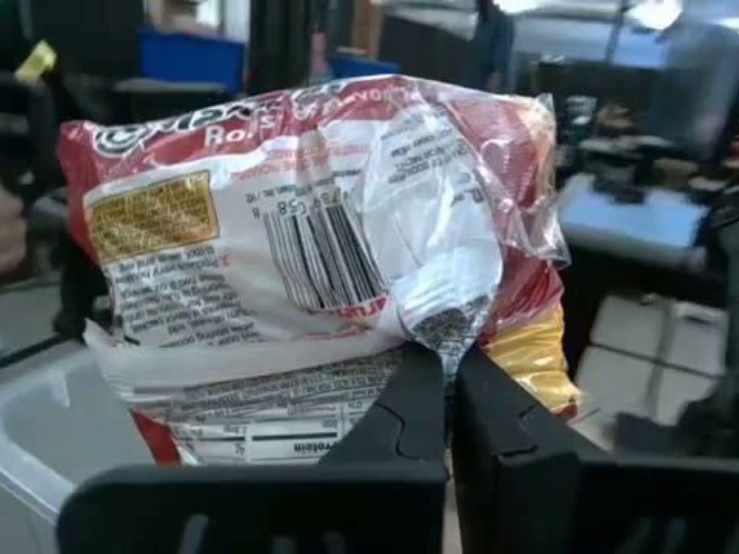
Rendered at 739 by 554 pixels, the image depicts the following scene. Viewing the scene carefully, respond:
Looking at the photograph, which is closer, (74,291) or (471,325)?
(471,325)

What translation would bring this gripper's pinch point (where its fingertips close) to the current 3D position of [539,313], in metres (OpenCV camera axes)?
(0.024, -0.011, 0.003)

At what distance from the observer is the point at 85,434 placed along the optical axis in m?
0.259

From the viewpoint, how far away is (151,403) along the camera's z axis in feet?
0.381

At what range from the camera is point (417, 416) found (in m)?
0.071

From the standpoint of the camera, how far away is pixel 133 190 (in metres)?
0.114

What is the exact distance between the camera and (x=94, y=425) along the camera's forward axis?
0.872 ft

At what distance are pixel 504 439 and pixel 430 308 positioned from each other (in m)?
0.035

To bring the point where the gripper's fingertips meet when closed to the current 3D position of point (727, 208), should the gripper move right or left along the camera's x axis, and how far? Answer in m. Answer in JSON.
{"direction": "right", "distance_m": 0.190}

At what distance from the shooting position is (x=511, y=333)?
11.1 centimetres

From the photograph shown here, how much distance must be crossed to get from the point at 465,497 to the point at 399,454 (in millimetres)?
28

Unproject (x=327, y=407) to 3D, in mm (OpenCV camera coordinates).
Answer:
(-9, 29, 111)

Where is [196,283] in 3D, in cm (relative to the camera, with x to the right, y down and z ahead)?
(-3.8, 0.2, 11.2)

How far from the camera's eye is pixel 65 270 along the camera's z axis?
21.02 inches

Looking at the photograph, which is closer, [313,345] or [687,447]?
[313,345]

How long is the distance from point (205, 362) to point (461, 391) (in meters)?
0.059

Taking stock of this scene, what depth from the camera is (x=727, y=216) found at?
27.3cm

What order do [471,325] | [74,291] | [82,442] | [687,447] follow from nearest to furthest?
[471,325], [82,442], [687,447], [74,291]

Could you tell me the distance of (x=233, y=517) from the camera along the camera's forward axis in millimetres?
34

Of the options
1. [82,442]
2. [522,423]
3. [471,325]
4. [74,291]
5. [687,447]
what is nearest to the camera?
[522,423]

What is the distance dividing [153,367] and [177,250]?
27 mm

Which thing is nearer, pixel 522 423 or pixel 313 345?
pixel 522 423

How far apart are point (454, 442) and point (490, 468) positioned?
0.019 meters

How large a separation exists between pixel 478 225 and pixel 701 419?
0.293 m

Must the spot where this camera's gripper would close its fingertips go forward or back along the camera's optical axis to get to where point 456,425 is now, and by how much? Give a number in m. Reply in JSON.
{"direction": "back", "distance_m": 0.024}

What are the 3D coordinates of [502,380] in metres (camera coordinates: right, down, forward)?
(0.023, 0.018, 0.083)

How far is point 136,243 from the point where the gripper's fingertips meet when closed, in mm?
73
